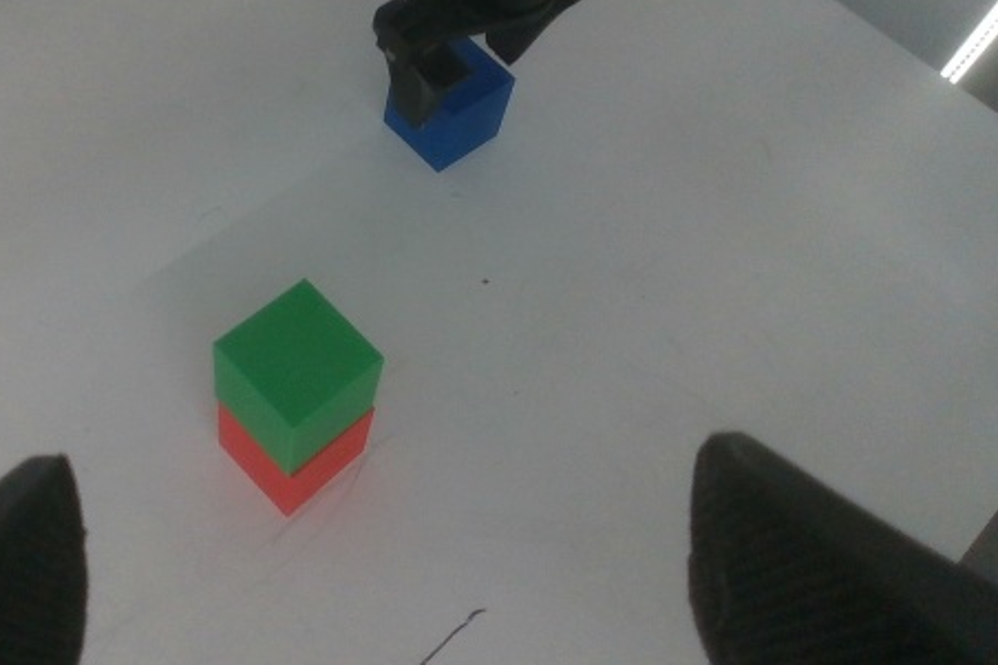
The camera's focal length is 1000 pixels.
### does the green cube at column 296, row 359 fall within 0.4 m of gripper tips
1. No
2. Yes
2

